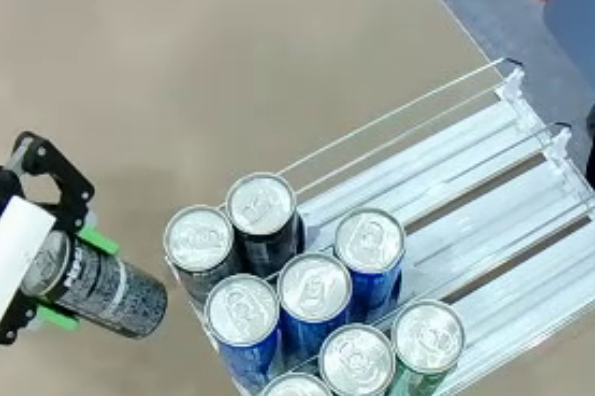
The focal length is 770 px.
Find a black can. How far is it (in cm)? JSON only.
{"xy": [263, 209], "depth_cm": 56.8}
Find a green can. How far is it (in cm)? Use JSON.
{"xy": [426, 336], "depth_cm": 52.4}
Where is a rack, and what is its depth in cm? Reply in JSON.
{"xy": [516, 242], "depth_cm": 69.4}
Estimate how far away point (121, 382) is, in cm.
65.2
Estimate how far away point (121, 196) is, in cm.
70.6
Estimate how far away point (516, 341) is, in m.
0.667
